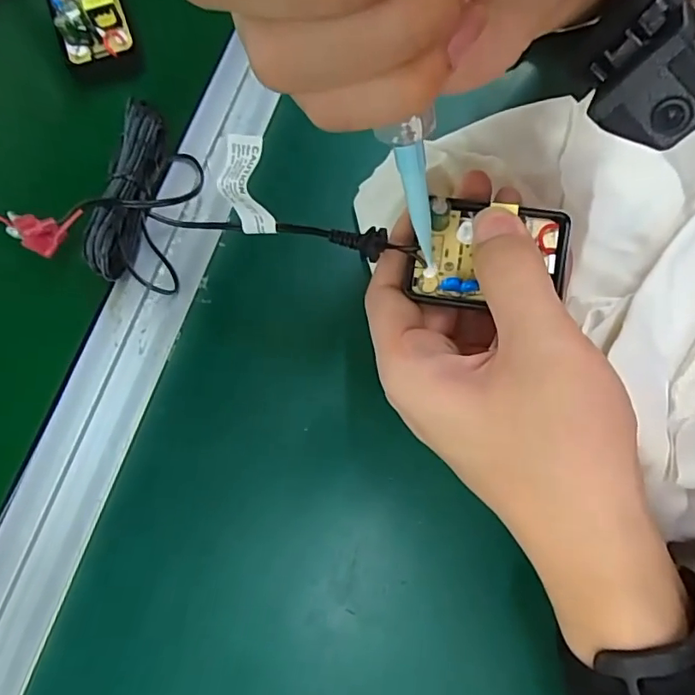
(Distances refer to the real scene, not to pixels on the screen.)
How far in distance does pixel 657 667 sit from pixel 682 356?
0.393ft

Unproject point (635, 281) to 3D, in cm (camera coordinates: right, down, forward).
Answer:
(13.8, -3.2, 25.3)

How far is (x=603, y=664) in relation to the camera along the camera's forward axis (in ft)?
0.508

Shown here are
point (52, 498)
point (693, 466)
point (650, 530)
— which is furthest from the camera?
point (52, 498)

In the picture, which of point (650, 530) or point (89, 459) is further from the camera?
point (89, 459)

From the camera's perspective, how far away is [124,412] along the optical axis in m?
0.256

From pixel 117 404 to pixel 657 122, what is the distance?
0.248 metres

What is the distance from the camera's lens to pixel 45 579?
0.237 metres

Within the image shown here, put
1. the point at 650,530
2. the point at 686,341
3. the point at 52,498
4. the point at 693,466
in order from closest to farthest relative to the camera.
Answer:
1. the point at 650,530
2. the point at 693,466
3. the point at 686,341
4. the point at 52,498

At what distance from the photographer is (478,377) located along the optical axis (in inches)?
6.94

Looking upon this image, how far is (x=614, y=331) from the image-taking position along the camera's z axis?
0.213 meters

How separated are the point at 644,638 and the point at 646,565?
0.066 feet

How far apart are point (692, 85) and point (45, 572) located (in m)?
0.308

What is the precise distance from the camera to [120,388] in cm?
25.9

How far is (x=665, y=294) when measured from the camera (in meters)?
0.219

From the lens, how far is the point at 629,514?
155 mm

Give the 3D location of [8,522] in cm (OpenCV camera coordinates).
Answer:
(-15.6, 8.1, 24.4)

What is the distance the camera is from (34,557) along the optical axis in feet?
0.791

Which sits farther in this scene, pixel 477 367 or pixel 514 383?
pixel 477 367

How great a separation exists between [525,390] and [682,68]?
10.5cm

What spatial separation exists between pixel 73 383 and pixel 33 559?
3.20 inches

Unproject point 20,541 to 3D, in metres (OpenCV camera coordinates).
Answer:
(-0.149, 0.089, 0.243)
